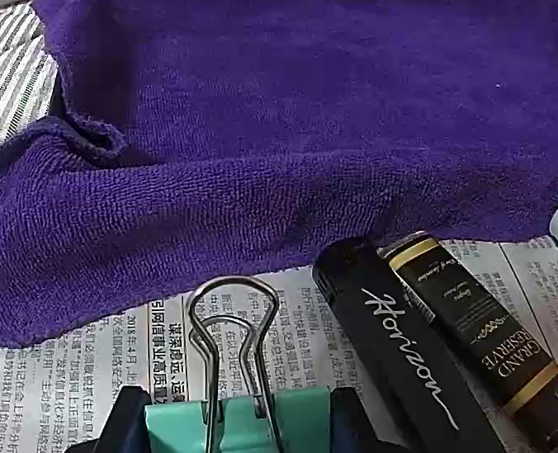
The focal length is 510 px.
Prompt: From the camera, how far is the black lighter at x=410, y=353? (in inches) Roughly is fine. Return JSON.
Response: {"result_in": 5}

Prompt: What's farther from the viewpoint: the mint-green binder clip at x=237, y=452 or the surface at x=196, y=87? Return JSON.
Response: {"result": "surface at x=196, y=87"}

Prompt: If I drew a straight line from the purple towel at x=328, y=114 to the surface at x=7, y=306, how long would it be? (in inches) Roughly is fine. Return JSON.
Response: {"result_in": 6}

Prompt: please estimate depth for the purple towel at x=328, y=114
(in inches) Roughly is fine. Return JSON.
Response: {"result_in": 8}

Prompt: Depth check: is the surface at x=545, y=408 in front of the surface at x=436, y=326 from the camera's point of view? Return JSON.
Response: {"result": true}

